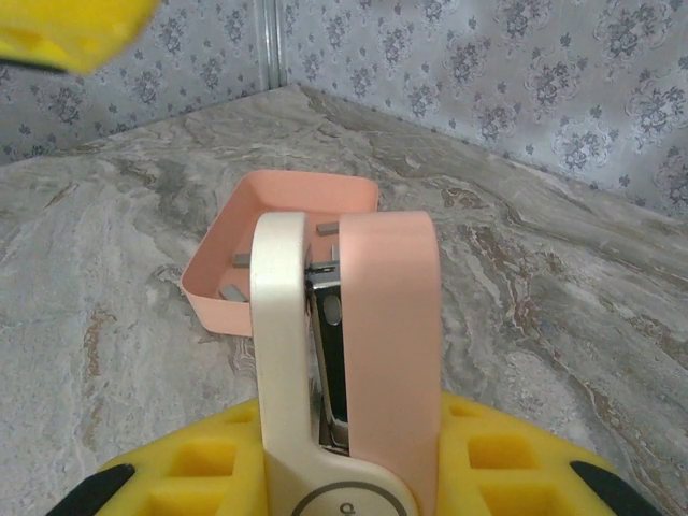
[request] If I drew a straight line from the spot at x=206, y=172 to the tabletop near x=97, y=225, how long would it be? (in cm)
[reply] They're about 13.8cm apart.
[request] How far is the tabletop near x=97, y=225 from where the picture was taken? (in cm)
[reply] The camera is 40.7cm from the tabletop near x=97, y=225.
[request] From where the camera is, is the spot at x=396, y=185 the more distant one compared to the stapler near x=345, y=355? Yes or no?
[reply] yes
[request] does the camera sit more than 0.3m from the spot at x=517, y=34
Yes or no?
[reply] yes
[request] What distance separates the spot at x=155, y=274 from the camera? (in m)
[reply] The spot at x=155, y=274 sits about 0.355m away.
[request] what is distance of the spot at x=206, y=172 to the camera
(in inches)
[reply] It's 19.6in away.
